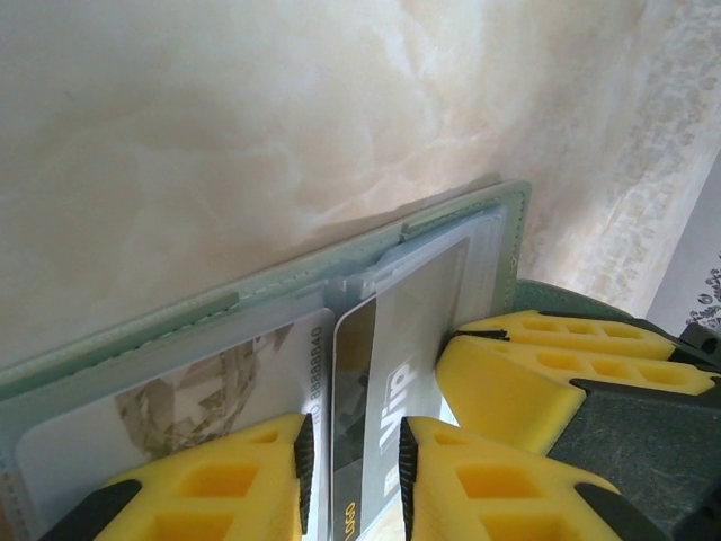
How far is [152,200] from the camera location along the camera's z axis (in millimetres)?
62

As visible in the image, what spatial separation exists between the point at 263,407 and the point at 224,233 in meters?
0.04

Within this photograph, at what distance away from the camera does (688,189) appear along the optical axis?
399 millimetres

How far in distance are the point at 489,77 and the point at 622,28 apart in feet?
0.29

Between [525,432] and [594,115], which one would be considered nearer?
[525,432]

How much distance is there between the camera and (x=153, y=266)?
6.6 cm

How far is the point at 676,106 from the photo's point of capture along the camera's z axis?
0.25 meters

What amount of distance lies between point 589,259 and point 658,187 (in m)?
0.11

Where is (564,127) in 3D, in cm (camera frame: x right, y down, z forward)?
(7.4, -5.1, 15.3)

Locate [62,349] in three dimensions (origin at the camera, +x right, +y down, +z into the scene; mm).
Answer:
(-40, 10, 61)

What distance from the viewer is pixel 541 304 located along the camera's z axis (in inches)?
6.57

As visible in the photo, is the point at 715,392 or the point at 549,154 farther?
the point at 549,154

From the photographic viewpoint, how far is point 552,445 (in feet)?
0.33

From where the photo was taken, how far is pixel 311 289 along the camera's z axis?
88 mm

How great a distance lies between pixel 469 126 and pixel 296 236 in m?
0.06

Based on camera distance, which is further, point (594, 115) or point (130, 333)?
point (594, 115)

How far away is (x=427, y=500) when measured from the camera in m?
0.07

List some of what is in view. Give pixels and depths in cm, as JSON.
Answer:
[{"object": "black card", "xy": [364, 362], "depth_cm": 10.4}, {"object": "whitish card", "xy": [169, 413], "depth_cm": 7.2}]
